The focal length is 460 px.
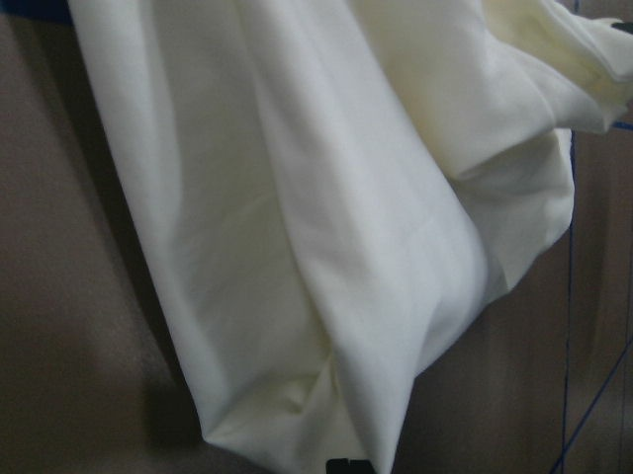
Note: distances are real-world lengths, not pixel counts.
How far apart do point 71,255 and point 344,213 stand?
7.5 cm

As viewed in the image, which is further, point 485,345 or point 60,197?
point 485,345

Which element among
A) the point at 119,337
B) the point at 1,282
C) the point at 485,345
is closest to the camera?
the point at 1,282

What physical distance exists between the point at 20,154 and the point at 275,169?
0.064 metres

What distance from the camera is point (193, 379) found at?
0.491 ft

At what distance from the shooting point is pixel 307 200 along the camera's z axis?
0.128m

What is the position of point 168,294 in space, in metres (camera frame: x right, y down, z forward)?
(-0.045, 0.017, 0.141)

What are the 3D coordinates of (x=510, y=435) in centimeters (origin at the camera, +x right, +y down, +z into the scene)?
(16.8, 17.0, 39.7)

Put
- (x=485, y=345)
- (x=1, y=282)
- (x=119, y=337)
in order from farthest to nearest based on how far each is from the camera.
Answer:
1. (x=485, y=345)
2. (x=119, y=337)
3. (x=1, y=282)

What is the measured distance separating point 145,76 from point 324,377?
0.104 meters

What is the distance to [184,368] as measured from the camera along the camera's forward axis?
0.148 m

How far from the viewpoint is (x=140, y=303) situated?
140 millimetres

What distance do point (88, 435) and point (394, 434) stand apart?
8.9cm

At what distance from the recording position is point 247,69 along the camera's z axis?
0.439 ft

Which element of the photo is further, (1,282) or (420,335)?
(420,335)

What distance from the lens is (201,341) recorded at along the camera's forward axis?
0.150m

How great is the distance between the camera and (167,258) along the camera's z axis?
0.139 m

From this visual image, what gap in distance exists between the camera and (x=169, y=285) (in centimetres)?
14.1

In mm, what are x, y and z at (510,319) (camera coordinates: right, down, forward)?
(159, 66, 377)

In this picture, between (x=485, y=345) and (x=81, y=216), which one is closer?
(x=81, y=216)

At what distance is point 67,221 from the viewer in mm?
123

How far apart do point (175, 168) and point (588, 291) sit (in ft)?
1.965
